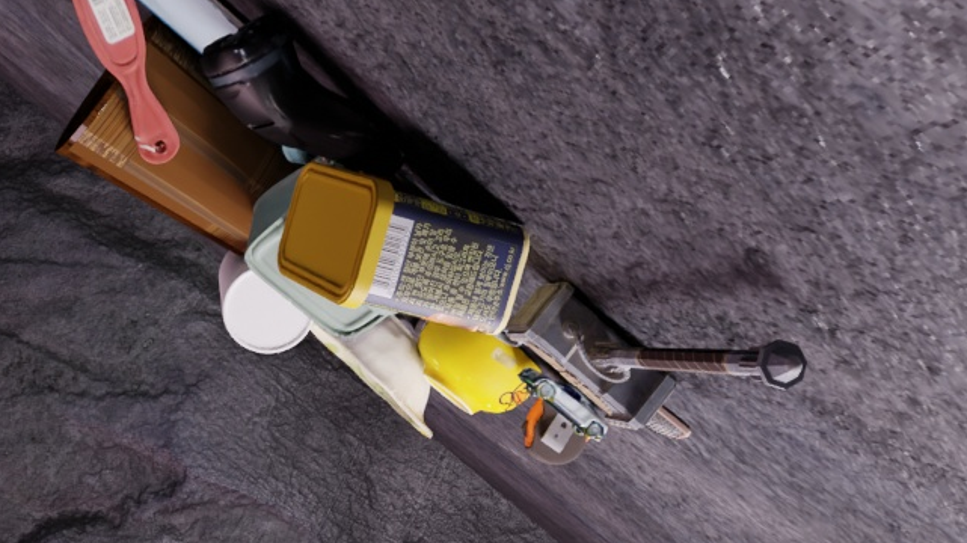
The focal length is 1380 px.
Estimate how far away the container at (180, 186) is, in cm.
110.5
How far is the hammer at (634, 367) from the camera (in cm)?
73.9
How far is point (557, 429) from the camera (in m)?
1.23
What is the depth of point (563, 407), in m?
1.15
